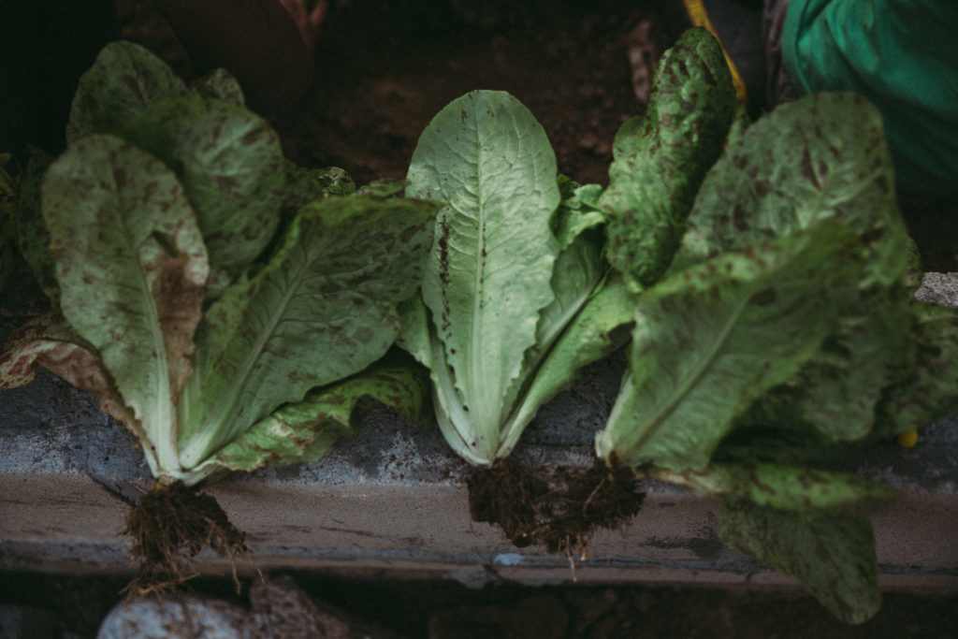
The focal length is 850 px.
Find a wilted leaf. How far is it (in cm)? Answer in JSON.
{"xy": [127, 272], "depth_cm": 43.9}
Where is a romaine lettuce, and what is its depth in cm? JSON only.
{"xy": [504, 275], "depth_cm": 48.5}
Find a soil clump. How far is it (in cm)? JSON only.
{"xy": [553, 503], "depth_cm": 49.2}
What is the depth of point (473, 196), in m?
0.493
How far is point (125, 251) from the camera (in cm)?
43.2
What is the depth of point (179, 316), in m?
0.445
